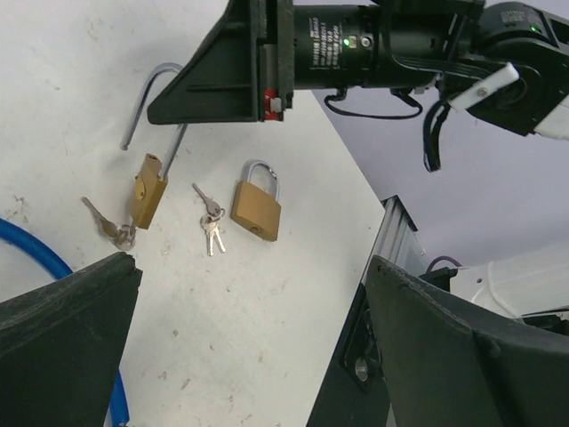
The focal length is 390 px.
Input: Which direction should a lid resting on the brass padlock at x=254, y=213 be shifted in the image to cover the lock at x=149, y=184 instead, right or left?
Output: left
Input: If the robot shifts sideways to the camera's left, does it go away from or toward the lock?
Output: toward
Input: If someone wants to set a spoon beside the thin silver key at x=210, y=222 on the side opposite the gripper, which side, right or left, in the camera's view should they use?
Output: left
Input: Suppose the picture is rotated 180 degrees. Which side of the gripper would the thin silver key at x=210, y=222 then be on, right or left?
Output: right
